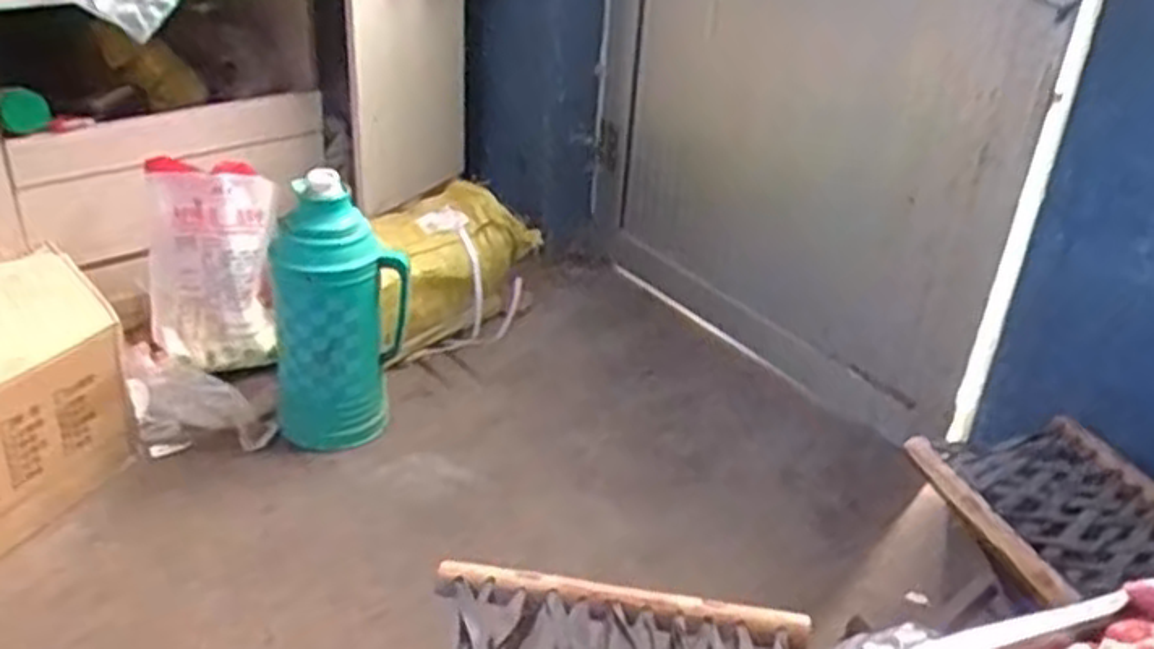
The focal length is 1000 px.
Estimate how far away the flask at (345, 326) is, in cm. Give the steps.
Endpoints: (332, 168), (332, 452)
Real size ≈ 36.6 cm
Size in pixels = 452 − 168 = 284 px
Distance from the camera = focal length × real size ÷ size in pixels = 1000 × 36.6 ÷ 284 = 128.9 cm
